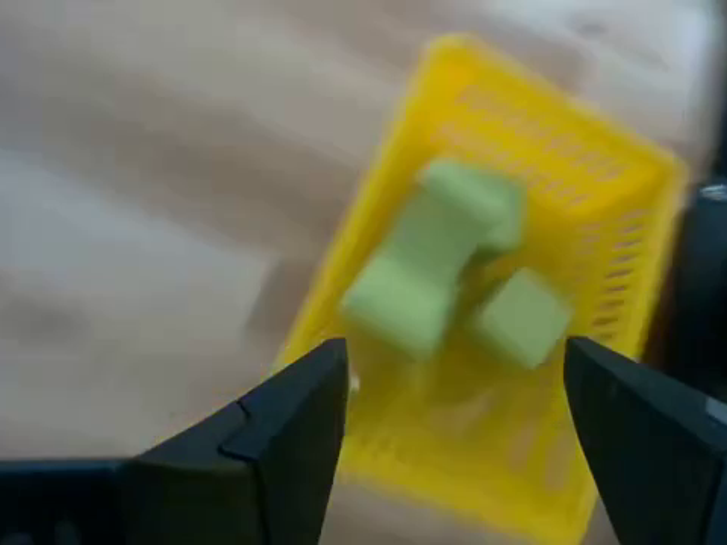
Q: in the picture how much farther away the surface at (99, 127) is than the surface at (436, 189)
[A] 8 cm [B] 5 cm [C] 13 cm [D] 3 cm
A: [B] 5 cm
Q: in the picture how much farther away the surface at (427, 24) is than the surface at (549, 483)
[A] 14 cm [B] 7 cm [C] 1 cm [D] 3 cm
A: [B] 7 cm
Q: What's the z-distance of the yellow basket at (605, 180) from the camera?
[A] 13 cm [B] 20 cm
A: [B] 20 cm
